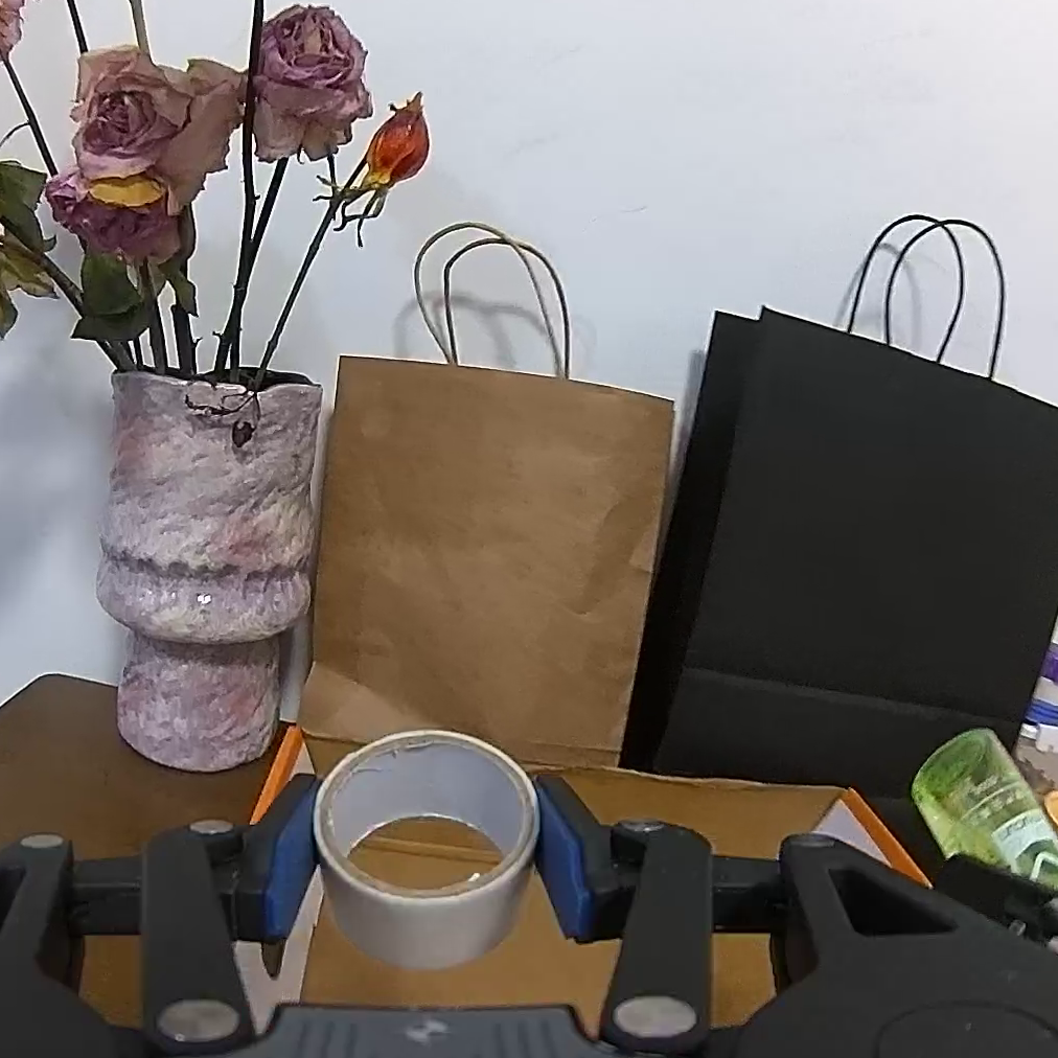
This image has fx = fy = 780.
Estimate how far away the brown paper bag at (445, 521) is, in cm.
47.5
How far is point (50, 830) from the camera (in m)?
0.385
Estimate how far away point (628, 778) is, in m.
0.410
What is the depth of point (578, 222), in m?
0.452
